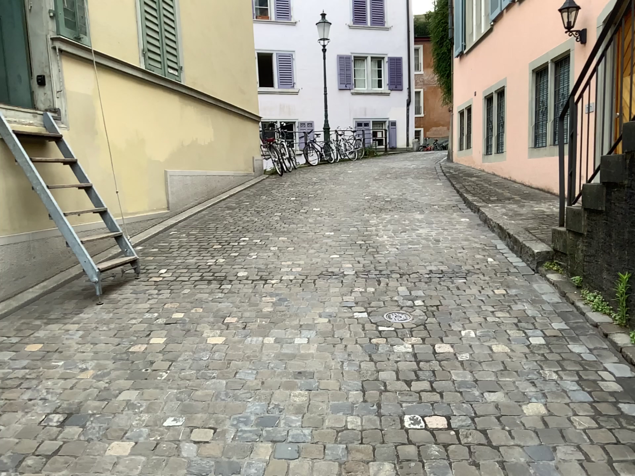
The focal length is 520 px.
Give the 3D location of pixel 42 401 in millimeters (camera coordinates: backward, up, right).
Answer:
(-2547, -794, -1311)

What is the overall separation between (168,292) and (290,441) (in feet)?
7.01

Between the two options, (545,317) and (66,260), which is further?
(66,260)

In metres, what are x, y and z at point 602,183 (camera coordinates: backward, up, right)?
(-3.21, 0.34, 1.78)

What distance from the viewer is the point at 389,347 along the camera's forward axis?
3.07 m

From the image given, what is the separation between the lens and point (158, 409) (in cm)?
249

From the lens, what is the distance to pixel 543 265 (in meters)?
4.27

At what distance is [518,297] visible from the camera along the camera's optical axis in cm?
376

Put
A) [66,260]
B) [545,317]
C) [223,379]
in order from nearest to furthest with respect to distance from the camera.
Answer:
[223,379]
[545,317]
[66,260]

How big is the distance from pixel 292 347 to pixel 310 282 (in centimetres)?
115

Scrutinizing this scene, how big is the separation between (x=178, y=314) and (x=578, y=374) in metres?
2.47

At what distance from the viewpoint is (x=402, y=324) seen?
337cm

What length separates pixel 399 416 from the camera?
94.2 inches

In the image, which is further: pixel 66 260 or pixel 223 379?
pixel 66 260

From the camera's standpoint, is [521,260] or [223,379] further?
[521,260]

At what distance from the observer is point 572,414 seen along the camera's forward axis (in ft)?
7.85

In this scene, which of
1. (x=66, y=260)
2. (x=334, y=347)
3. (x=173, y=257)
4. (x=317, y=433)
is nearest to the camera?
(x=317, y=433)

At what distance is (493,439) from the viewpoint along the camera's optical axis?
2.22 metres

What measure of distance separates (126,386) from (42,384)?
0.45 m

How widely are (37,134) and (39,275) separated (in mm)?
1153

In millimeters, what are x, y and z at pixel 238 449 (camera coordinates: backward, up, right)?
(-2195, -881, -310)

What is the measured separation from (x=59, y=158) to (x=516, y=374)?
12.2ft

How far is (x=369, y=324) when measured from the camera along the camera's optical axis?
11.1 ft
